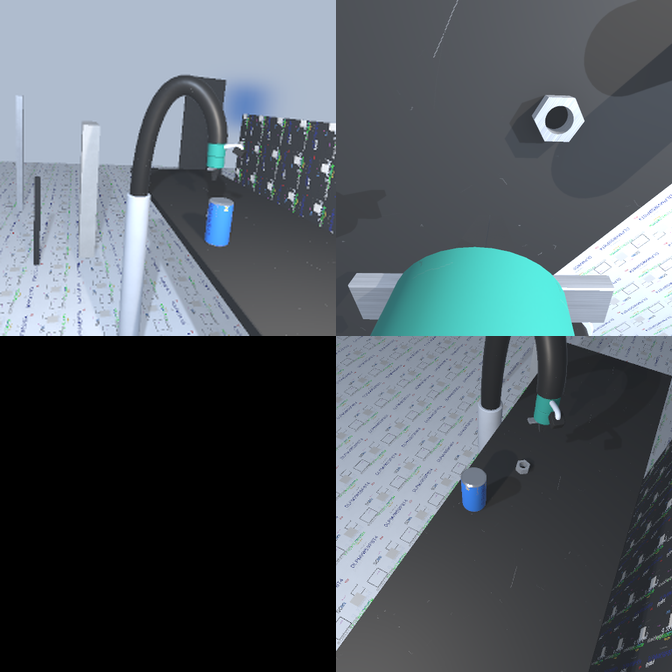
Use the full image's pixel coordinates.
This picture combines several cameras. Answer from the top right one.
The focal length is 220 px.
(1) Work out how far the spot at 619,189 is from the nut seen at 568,125. Measure in cm.
Solution: Roughly 10.0 cm
(2) Determine whether the spot at 671,61 is located at a distance greater than 30 cm from the camera. Answer yes or no.
Solution: No
(3) Which one is closer up, the nut seen at 568,125 or the spot at 513,222?
Solution: The nut seen at 568,125
(4) Which is nearer in depth, the spot at 616,200 or the spot at 629,231?
Solution: The spot at 616,200
(5) Please tell me the depth of the spot at 619,189 as seen from the camera. Measure in cm.
Solution: Roughly 24.7 cm
(6) Range to the spot at 659,267 in cm?
Solution: Roughly 129.8 cm
